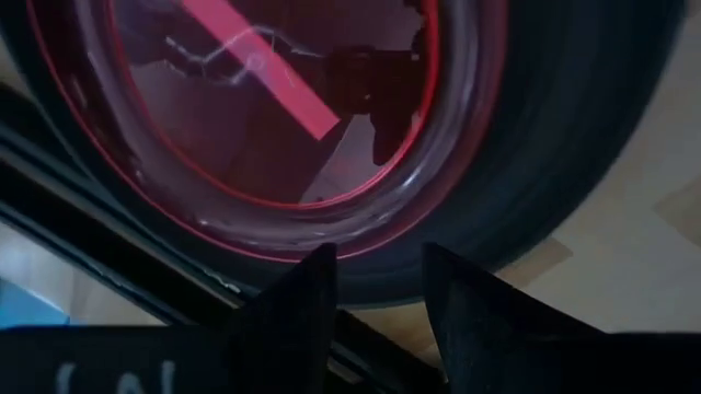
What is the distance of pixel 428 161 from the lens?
0.123 meters

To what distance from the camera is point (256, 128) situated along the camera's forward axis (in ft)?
0.433

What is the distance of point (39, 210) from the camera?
0.652ft

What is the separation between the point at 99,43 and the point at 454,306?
0.480 feet

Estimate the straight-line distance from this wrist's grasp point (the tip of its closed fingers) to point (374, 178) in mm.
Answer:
35

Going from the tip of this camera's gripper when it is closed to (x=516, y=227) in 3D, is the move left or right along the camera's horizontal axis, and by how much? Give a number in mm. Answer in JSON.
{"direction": "right", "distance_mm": 48}

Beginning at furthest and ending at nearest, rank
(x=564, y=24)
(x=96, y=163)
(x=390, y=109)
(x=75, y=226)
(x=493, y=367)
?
(x=75, y=226)
(x=96, y=163)
(x=390, y=109)
(x=564, y=24)
(x=493, y=367)

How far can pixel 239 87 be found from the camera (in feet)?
0.410

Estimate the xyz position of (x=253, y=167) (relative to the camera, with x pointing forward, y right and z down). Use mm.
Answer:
(141, -39, -13)

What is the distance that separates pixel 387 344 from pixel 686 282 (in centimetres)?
13.2

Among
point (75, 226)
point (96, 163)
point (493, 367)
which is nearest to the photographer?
point (493, 367)

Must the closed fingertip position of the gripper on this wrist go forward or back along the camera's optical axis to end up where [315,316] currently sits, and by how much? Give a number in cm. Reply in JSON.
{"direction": "back", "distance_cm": 3.8}

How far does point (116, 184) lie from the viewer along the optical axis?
0.147m

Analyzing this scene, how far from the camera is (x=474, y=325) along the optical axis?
2.82 inches

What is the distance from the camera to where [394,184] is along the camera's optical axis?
5.15 inches

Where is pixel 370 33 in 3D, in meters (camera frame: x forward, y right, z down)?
(0.108, 0.006, -0.051)

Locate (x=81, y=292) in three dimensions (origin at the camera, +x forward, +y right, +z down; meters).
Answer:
(0.262, -0.202, 0.069)

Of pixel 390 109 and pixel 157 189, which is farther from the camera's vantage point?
pixel 157 189

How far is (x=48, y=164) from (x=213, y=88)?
0.105 meters

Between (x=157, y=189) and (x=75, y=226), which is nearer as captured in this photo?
(x=157, y=189)

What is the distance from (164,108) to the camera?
13.6cm

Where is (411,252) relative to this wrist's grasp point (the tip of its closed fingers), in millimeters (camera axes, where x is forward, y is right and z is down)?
(36, 14, 2)

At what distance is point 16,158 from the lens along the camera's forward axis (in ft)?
0.567

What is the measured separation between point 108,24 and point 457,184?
134 mm

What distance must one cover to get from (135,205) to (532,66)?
0.525ft

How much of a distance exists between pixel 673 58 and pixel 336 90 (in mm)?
98

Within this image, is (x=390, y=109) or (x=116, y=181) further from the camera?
(x=116, y=181)
